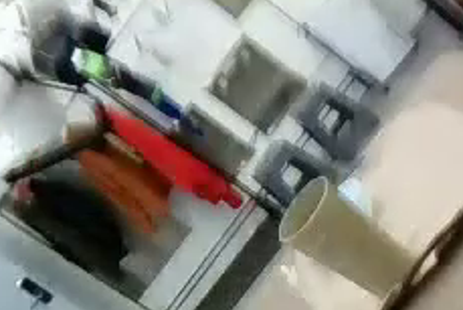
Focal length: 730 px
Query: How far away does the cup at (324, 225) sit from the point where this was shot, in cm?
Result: ~79.8 cm
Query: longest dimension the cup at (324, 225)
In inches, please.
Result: ~6.2 in
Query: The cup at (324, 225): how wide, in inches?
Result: ~2.9 in
